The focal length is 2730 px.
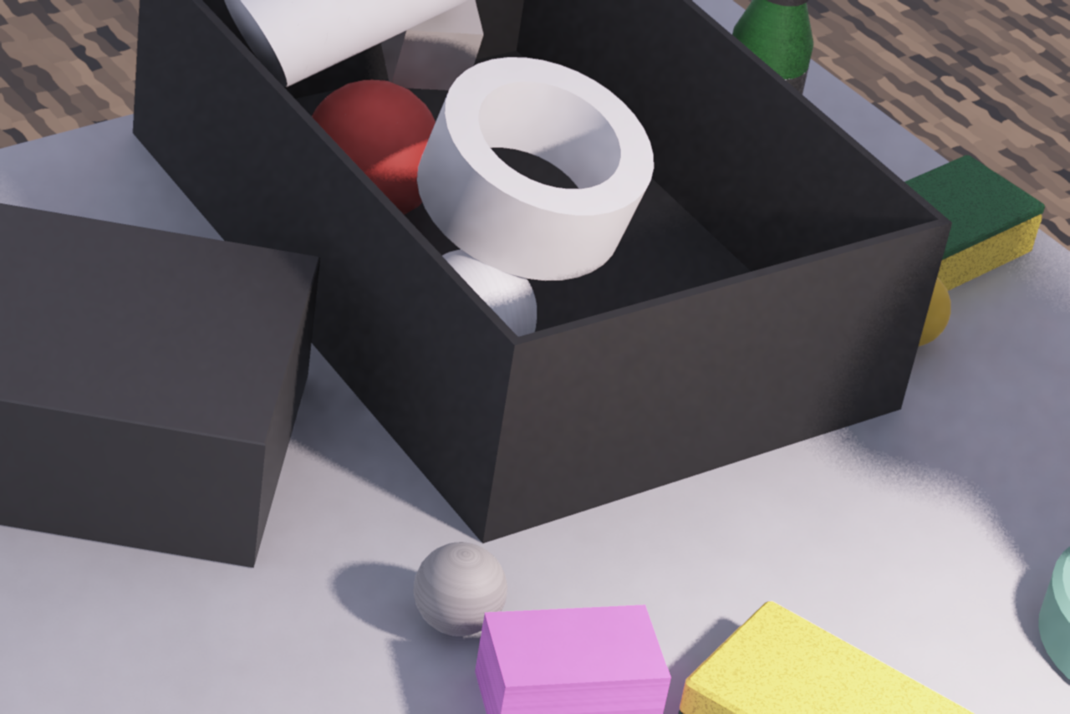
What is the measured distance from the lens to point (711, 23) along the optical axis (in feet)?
4.88

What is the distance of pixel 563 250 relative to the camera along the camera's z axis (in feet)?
4.46

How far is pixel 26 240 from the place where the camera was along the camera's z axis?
1.32 meters

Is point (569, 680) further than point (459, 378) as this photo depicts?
No

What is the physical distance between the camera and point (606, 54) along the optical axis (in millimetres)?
1583

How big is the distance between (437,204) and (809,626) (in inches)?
11.46

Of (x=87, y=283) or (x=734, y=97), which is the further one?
(x=734, y=97)

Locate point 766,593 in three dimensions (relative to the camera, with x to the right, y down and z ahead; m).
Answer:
(0.111, 0.113, 1.306)

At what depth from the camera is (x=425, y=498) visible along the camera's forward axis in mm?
1328

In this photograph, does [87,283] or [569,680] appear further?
[87,283]

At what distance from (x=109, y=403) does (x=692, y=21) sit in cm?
43.8

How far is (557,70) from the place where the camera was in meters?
1.41

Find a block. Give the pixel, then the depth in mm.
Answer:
(572, 662), 1197 mm

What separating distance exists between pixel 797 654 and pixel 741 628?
0.093 ft

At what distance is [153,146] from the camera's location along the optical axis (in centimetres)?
152.5

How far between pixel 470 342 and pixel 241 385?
0.353ft

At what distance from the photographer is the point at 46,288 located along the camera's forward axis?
129.5cm

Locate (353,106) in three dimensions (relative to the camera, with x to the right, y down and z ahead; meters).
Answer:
(-0.097, -0.133, 1.457)
